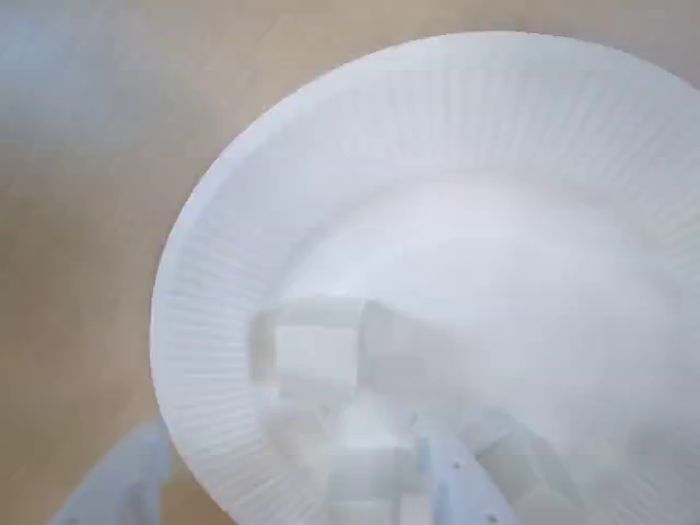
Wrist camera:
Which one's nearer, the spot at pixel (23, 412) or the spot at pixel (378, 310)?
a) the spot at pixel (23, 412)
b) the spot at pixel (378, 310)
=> b) the spot at pixel (378, 310)
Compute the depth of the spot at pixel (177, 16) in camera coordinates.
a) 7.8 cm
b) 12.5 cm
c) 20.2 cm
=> b) 12.5 cm
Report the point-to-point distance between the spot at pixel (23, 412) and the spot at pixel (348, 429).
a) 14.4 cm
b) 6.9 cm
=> a) 14.4 cm
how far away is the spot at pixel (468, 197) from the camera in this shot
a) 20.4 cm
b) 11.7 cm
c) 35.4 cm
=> b) 11.7 cm
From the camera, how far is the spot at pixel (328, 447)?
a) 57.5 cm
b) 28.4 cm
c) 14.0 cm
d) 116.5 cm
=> c) 14.0 cm
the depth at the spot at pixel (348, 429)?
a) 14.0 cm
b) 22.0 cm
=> a) 14.0 cm
